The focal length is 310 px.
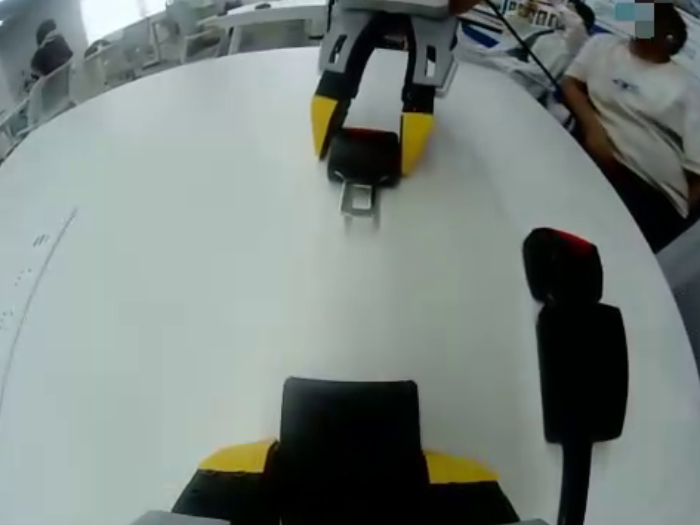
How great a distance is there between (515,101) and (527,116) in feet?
0.177

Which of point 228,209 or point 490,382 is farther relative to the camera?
point 228,209

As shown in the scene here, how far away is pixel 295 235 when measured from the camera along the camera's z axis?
0.632 ft

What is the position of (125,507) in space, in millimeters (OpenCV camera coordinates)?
(-112, 116, 86)

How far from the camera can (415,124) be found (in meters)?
0.209

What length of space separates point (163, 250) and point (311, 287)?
108 millimetres

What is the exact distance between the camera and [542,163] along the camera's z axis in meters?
0.275

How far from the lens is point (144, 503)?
0.091 meters

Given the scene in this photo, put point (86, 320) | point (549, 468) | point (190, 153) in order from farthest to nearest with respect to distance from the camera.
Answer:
point (190, 153) → point (86, 320) → point (549, 468)

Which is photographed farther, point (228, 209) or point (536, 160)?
point (536, 160)

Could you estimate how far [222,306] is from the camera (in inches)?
6.31

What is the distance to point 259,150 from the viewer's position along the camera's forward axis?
0.834ft

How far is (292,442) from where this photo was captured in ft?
0.290

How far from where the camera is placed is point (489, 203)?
22.2 centimetres

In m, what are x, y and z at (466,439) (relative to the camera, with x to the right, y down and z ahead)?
(0.056, 0.081, 0.121)

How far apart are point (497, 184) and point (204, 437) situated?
0.896 feet

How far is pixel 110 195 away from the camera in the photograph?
226mm

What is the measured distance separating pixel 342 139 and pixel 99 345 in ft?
0.702

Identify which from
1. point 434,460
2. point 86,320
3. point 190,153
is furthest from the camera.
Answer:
point 190,153

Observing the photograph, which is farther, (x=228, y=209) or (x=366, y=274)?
(x=228, y=209)

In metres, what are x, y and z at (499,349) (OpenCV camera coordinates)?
(0.081, 0.045, 0.150)

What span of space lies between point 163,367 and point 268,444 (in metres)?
0.083

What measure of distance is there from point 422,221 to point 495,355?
9.9cm
